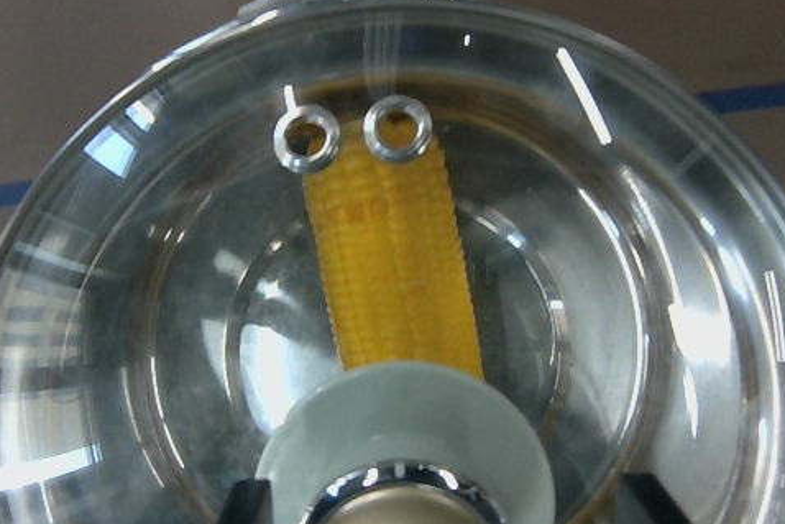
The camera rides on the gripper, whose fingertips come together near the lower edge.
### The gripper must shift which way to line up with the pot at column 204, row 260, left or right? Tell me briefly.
left

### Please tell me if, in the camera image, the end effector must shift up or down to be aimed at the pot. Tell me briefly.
Head up to aim at the pot.

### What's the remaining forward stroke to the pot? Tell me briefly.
Around 4.3 inches to go.

